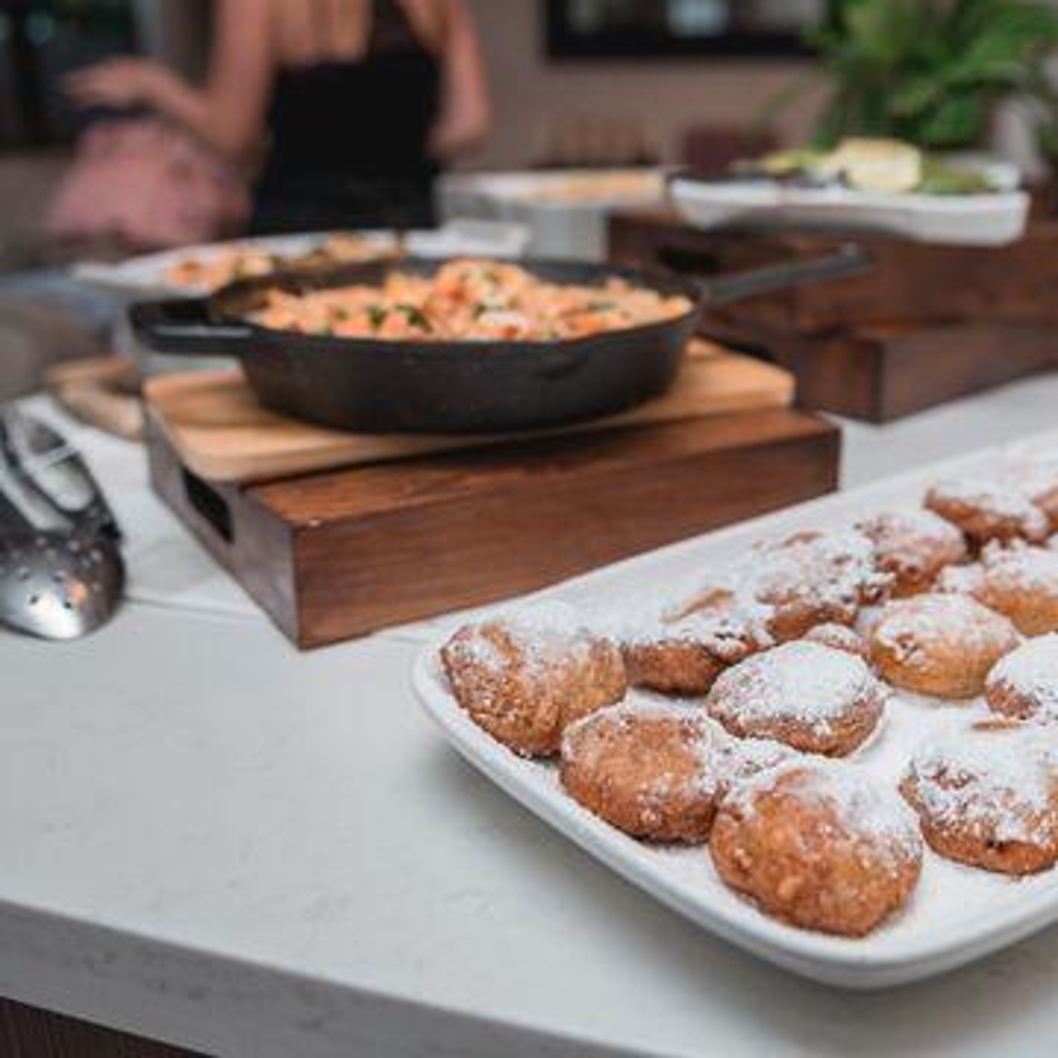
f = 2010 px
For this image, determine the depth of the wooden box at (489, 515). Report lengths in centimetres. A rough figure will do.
110 centimetres
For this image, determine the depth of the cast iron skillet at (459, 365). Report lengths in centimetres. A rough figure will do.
110 centimetres
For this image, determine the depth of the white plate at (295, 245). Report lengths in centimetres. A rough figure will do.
165 centimetres
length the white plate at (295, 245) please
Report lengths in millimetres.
357 millimetres
